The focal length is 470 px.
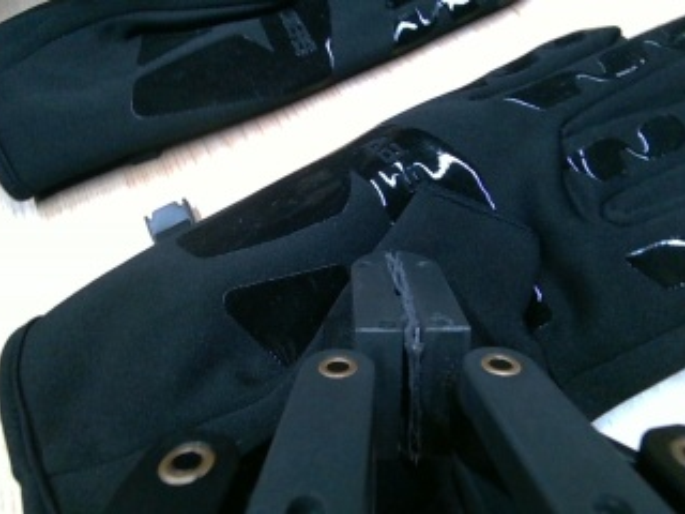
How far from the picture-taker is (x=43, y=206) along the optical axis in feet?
0.550

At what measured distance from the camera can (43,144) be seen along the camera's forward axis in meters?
0.166

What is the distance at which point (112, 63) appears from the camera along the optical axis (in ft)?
0.593

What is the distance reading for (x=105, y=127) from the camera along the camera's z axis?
0.551 ft

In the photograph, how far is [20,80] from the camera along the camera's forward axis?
178mm

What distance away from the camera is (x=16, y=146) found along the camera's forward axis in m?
0.165

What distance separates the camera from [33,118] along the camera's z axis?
0.551 ft

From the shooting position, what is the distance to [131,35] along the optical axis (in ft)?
0.621
